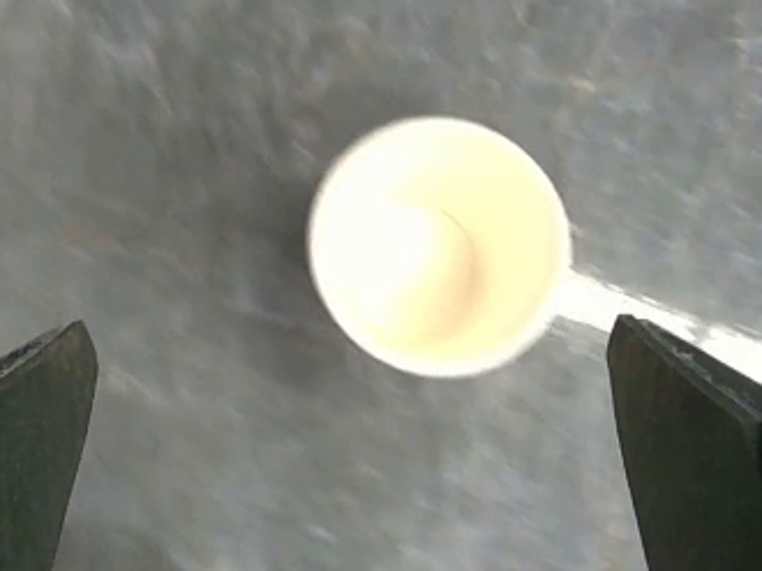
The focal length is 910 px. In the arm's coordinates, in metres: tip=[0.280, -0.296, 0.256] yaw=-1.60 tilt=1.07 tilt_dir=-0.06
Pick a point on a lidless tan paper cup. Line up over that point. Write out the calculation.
Lidless tan paper cup: pixel (439, 246)
Spot straight below the gripper: (330, 382)
Error right in the picture ≈ 0.047 m
Error up in the picture ≈ 0.058 m
Picture right, in the arm's axes = (cos(yaw), sin(yaw)) = (cos(-1.60), sin(-1.60)) = (-0.029, -1.000)
Picture up, in the arm's axes = (-sin(yaw), cos(yaw)) = (1.000, -0.029)
Move = error right · picture right + error up · picture up = 0.047 · (-0.029, -1.000) + 0.058 · (1.000, -0.029) = (0.057, -0.049) m
New position = tip + move = (0.280, -0.296) + (0.057, -0.049) = (0.337, -0.345) m
Length of the move = √(0.057² + (-0.049)²) = 0.075 m
Lined up before the move (within 0.02 m)? 0.075 ≥ 0.02, so no
